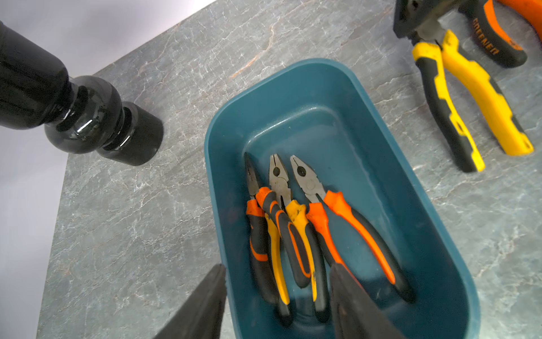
[request] If you convert top-origin pixel y to y-up coordinates using y' = height - y, which has the larger y', the orange pliers located at 309,182 or the yellow-and-black pliers located at 439,53?
[reply] the yellow-and-black pliers
[request] If the image were rotated by two quarter turns, would the yellow-and-black pliers located at 439,53 sit on the left or right?
[reply] left
[request] Copying the photo's arrangement of the orange pliers located at 309,182 and the yellow-and-black pliers located at 439,53 onto a shelf, which side would the orange pliers located at 309,182 occupy, right or left?
[reply] left
